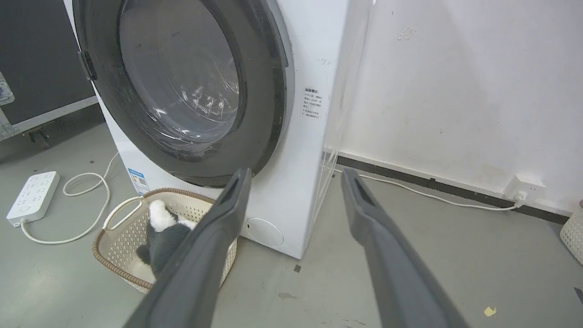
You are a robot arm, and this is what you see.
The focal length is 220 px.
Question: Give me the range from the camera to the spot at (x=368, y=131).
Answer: 88.1 cm

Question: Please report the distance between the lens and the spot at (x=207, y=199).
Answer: 59.5 cm

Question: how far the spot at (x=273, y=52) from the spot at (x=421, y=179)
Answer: 85.1 cm

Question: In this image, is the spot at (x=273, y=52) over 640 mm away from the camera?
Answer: no

